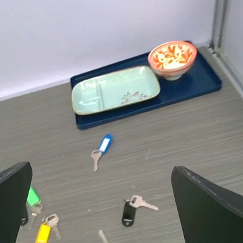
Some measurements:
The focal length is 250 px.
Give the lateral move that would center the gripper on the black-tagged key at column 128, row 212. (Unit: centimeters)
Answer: 4.7 cm right
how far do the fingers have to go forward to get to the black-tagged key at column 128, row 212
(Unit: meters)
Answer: around 0.107 m
